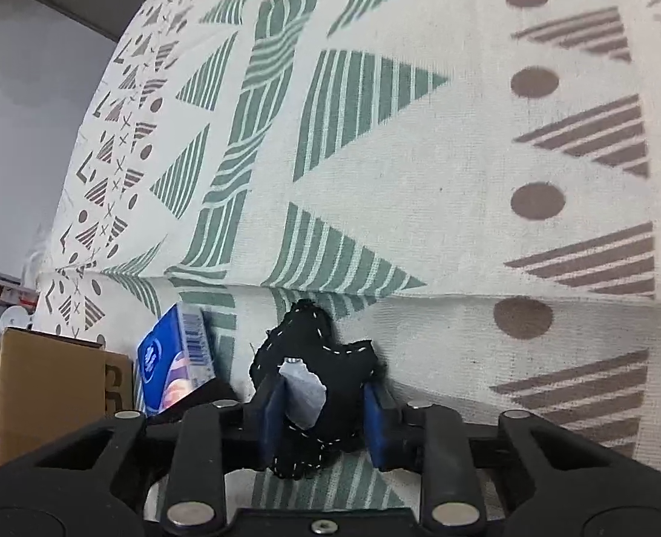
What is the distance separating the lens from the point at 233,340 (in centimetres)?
20.6

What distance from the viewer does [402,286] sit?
0.497 feet

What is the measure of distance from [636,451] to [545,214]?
0.08 meters

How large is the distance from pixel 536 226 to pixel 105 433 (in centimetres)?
13.0

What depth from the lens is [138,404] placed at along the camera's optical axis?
267mm

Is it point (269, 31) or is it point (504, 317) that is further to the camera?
point (269, 31)

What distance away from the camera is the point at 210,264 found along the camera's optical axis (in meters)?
0.22

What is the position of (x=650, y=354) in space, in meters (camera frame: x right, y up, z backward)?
(0.086, -0.023, -0.097)

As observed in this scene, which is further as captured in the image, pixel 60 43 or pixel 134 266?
pixel 60 43

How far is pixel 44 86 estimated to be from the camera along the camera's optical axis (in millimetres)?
1203

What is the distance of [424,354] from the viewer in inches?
5.55

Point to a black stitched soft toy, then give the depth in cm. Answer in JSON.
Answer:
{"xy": [318, 360], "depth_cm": 14.4}

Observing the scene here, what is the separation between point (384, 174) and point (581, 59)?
8.9 centimetres

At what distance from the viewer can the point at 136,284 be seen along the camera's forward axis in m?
0.28

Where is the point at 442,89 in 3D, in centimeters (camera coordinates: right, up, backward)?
(4.4, 7.0, -16.3)

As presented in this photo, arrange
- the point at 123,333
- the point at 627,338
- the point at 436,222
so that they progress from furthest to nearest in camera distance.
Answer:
the point at 123,333
the point at 436,222
the point at 627,338

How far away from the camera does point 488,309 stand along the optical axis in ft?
0.43

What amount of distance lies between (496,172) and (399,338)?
0.07 m
